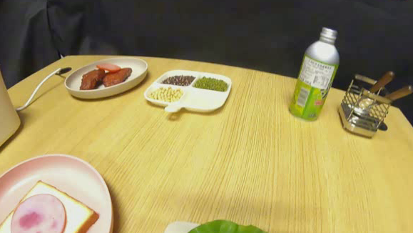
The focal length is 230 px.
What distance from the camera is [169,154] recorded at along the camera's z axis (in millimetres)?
324

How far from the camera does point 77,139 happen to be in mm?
352

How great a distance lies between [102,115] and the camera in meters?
0.411

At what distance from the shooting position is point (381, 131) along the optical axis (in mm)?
385

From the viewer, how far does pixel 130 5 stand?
0.748 m

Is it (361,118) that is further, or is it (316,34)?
(316,34)

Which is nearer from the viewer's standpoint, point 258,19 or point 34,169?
point 34,169

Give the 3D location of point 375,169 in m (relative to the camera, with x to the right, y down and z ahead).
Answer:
(0.271, 0.085, 0.296)

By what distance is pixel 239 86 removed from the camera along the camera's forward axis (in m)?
0.507

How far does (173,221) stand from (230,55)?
2.015 ft

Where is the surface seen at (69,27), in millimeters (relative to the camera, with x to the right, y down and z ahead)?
(-655, -520, 906)

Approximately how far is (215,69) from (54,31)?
2.983 ft

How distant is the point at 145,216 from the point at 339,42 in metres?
0.678

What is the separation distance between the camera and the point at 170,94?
0.449m

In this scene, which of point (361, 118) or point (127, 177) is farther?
point (361, 118)

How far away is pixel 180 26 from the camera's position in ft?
2.385

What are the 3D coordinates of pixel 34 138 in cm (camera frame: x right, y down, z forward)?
(-32.4, 3.1, 35.3)

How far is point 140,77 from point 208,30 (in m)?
0.325

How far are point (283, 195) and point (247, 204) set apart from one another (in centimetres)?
4.9

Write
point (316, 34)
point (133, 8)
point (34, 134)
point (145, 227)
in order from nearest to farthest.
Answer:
point (145, 227)
point (34, 134)
point (316, 34)
point (133, 8)

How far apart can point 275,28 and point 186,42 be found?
0.964 feet

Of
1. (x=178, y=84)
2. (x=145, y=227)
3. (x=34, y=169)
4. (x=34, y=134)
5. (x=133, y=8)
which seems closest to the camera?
(x=145, y=227)

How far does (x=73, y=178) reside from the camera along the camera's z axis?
25.5 centimetres
